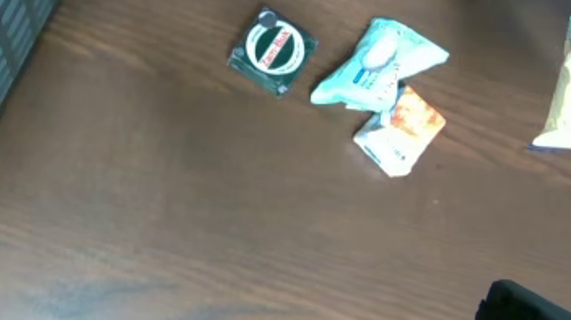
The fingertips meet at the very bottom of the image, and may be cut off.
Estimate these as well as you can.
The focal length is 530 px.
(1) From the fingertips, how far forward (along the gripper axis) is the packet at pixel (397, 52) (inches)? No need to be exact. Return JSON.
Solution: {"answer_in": 16}
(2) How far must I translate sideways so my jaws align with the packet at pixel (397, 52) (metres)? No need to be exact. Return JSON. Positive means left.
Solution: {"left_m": -0.17}
